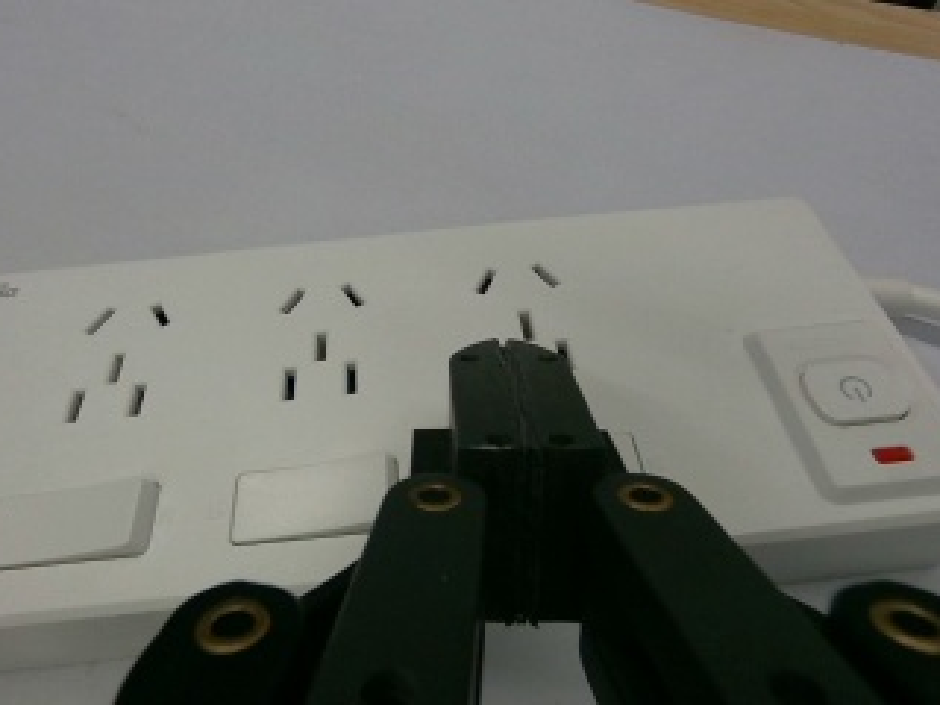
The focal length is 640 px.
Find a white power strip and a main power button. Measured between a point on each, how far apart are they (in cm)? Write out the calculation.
White power strip: pixel (136, 447), depth ≈ 12.2 cm
Main power button: pixel (859, 392), depth ≈ 11.8 cm
Difference across the image ≈ 13.7 cm
Depth difference = 12.2 − 11.8 = 0.4 cm
Straight-line distance = √(difference across the image² + depth difference²) = √(13.7² + 0.4²) = 13.7 cm
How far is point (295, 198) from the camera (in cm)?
20.5
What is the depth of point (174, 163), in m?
0.220
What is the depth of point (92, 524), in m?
0.110
